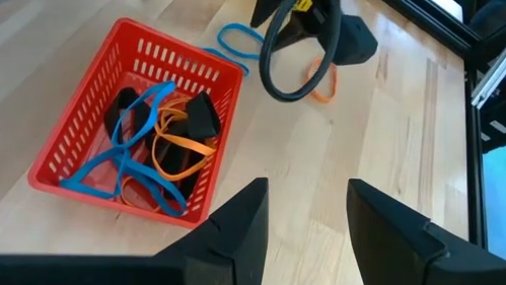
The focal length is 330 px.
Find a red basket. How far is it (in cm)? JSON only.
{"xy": [142, 59], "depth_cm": 30.2}
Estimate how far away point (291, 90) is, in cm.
40.0
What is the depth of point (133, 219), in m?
0.266
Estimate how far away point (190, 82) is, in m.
0.320
